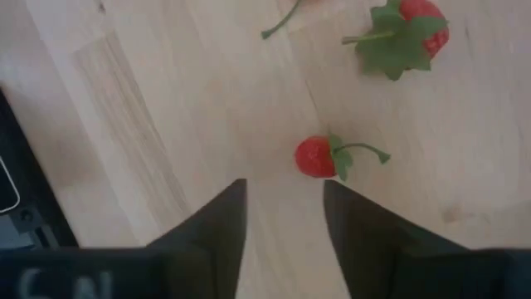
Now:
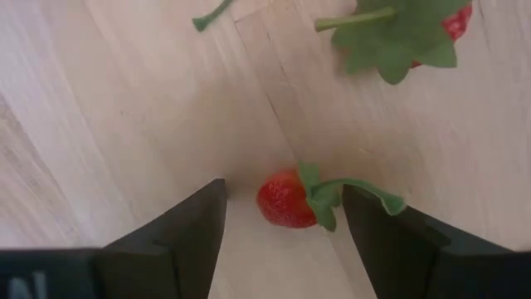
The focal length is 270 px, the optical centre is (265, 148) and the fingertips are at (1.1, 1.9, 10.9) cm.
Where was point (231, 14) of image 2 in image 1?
[286, 28]
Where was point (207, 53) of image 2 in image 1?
[268, 55]
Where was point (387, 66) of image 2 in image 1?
[389, 68]
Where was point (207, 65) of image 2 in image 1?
[267, 62]
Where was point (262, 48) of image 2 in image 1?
[306, 53]
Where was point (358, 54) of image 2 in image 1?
[372, 59]
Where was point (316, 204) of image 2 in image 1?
[336, 160]
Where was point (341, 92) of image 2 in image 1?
[360, 85]
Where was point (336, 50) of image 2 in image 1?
[357, 56]
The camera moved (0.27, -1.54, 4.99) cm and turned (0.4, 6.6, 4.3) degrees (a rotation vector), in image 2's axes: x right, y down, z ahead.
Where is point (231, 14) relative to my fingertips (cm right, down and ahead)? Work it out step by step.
In image 1: (286, 28)
Lens distortion: small
Corrected for the turn = (286, 28) rotated by (-0.4, -6.6, -4.3) degrees = (246, 30)
Parallax in y = 30 - 14 = 16 px
Pixels from centre = 30 - 148 = -118 px
Depth = (focal length * move down - pixels from centre * move ahead) / parallax = (270 * (-1.54) - (-118) * 4.99) / 16 = (-415.8 - (-588.82)) / 16 = 173.02 / 16 = 10.8 cm
Right of the camera = (x - centre x) * depth / focal length = (231 - 265) * 10.8 / 270 = -1.4 cm
Down from the camera = (y - centre y) * depth / focal length = (14 - 148) * 10.8 / 270 = -5.4 cm
Offset = (right, down, depth) - fingertips = (-1.4, -5.4, 10.8) - (1.1, 1.9, 10.9) = (-2.5, -7.3, -0.1) cm
Would closing now pinch that exact spot? no
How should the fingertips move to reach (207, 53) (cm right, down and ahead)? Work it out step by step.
In image 1: (268, 55)
Lens distortion: small
Corrected for the turn = (268, 55) rotated by (-0.4, -6.6, -4.3) degrees = (230, 58)
Parallax in x = 230 - 207 = 23 px
Pixels from centre = 230 - 265 = -35 px
Depth = (focal length * move right - pixels from centre * move ahead) / parallax = (270 * 0.27 - (-35) * 4.99) / 23 = (72.9 - (-174.65)) / 23 = 247.55 / 23 = 10.8 cm
Right of the camera = (x - centre x) * depth / focal length = (207 - 265) * 10.8 / 270 = -2.3 cm
Down from the camera = (y - centre y) * depth / focal length = (53 - 148) * 10.8 / 270 = -3.8 cm
Offset = (right, down, depth) - fingertips = (-2.3, -3.8, 10.8) - (1.1, 1.9, 10.9) = (-3.4, -5.7, -0.1) cm
Would closing now pinch that exact spot? no
